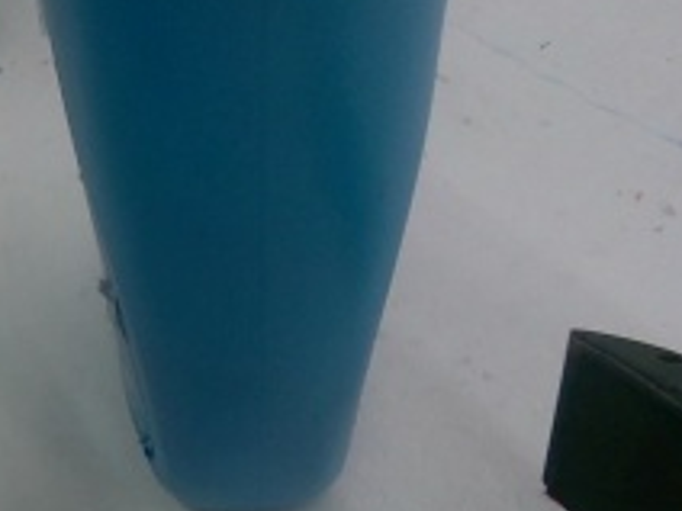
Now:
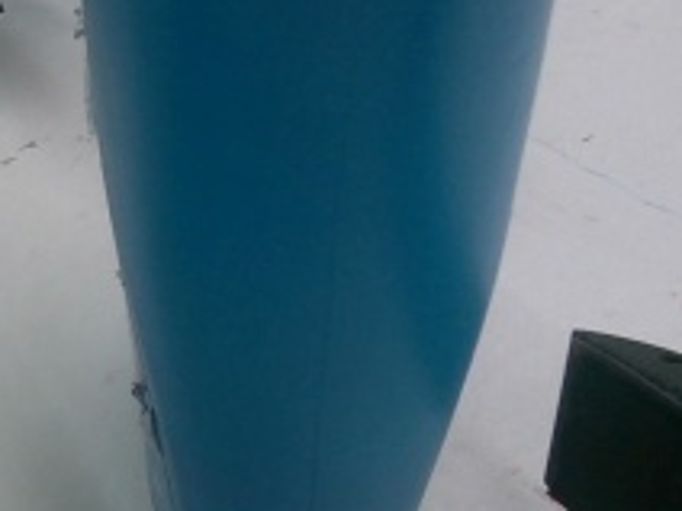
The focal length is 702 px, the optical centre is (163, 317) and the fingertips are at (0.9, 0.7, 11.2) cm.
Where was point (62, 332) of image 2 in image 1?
[37, 251]
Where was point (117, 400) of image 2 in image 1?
[93, 311]
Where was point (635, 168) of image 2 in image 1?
[588, 72]
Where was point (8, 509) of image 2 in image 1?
out of view
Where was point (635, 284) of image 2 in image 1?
[583, 184]
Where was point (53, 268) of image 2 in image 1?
[25, 189]
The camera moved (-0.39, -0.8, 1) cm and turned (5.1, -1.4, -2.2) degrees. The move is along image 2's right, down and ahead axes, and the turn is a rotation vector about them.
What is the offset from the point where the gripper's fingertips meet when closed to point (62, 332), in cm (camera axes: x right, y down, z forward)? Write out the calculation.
Same point in image 1: (37, 251)
Lens distortion: small
Corrected for the turn = (37, 251) rotated by (-5.1, 1.4, 2.2) degrees = (57, 309)
Shift in y = 309 - 332 = -23 px
Pixels from centre = 309 - 317 = -8 px
Depth = (focal length × move down - pixels from centre × move ahead) / shift = (702 × (-0.8) - (-8) × 1) / (-23) = (-561.6 - (-8)) / (-23) = -553.6 / (-23) = 24.1 cm
Right of the camera = (x - centre x) × depth / focal length = (62 - 163) × 24.1 / 702 = -3.5 cm
Down from the camera = (y - centre y) × depth / focal length = (332 - 317) × 24.1 / 702 = 0.5 cm
From the fingertips = (right, down, depth) - fingertips = (-3.5, 0.5, 24.1) - (0.9, 0.7, 11.2) = (-4.4, -0.2, 12.9) cm
Would the fingertips close on that exact spot? no
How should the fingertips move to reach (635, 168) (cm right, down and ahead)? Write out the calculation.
Same point in image 1: (588, 72)
Lens distortion: small
Corrected for the turn = (588, 72) rotated by (-5.1, 1.4, 2.2) degrees = (608, 153)
Shift in x = 608 - 635 = -27 px
Pixels from centre = 608 - 163 = 445 px
Depth = (focal length × move right - pixels from centre × move ahead) / shift = (702 × (-0.39) - 445 × 1) / (-27) = (-273.78 - 445) / (-27) = -718.78 / (-27) = 26.6 cm
Right of the camera ≈ 18.1 cm
Down from the camera ≈ -5.7 cm
From the fingertips = (right, down, depth) - fingertips = (18.1, -5.7, 26.6) - (0.9, 0.7, 11.2) = (17.2, -6.4, 15.4) cm
Would the fingertips close on that exact spot? no
